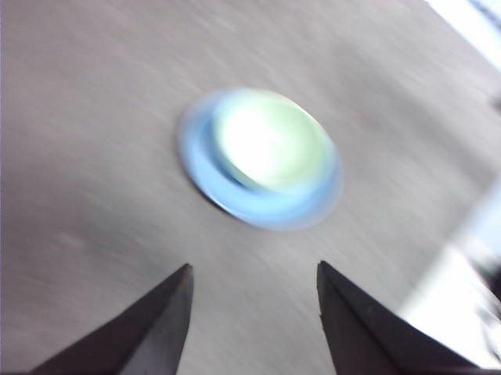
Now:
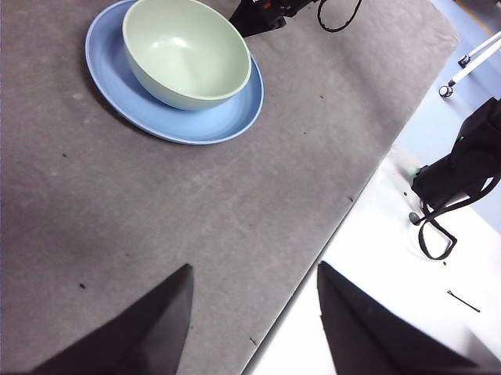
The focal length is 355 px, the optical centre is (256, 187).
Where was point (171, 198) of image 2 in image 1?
[239, 275]
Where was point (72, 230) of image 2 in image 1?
hidden
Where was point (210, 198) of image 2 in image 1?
[274, 277]
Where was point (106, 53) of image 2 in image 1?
[198, 135]
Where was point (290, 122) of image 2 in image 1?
[359, 204]
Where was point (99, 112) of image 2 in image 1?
[185, 188]
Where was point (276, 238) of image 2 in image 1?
hidden
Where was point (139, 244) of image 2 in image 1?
[206, 319]
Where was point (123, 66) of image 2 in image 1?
[210, 146]
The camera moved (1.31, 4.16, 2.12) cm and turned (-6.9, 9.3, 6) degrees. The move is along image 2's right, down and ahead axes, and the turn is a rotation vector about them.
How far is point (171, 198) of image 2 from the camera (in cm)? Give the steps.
Match in image 1: (239, 275)
Lens distortion: small
With the camera's turn undone = (239, 275) rotated by (6.9, -9.3, -6) degrees = (189, 236)
Disparity in y = 236 - 198 = 38 px
Pixels from centre = 236 - 187 = 49 px
Depth = (focal length × move down - pixels from centre × move ahead) / disparity = (355 × 4.16 - 49 × 2.12) / 38 = (1476.8 - 103.88) / 38 = 1372.92 / 38 = 36.1 cm
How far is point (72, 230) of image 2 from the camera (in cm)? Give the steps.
Match in image 1: hidden, so can't triangulate
Depth by eye ≈ 30.8 cm
